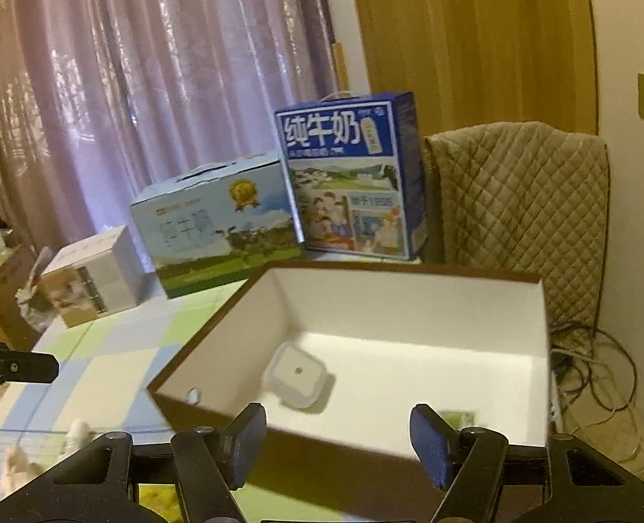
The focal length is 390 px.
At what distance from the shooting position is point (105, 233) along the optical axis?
768 millimetres

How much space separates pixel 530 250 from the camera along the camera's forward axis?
0.763 meters

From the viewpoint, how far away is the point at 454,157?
69.1 cm

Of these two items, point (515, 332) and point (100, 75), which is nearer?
point (515, 332)

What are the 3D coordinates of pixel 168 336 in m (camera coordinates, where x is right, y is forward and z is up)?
(-0.258, 0.626, -0.118)

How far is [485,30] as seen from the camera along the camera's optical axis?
631 millimetres

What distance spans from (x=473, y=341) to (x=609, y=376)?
22.21 inches

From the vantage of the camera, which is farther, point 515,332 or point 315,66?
point 315,66

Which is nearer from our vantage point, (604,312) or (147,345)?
(147,345)

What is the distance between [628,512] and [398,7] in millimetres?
775

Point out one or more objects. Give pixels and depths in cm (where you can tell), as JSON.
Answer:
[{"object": "green carton", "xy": [459, 419]}, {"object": "quilted chair cover", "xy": [525, 203], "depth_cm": 72.7}, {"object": "brown box", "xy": [312, 466], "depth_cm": 27.6}, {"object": "adapter", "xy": [297, 375], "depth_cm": 43.5}]

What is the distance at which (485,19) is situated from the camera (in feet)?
2.037

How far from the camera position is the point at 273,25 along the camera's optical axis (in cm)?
132.9

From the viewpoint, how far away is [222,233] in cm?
69.2

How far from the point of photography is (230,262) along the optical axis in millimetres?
719

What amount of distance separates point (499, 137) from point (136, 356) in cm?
75.8

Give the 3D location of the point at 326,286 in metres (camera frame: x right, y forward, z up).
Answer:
(0.006, 0.504, -0.031)

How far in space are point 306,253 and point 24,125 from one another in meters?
1.638
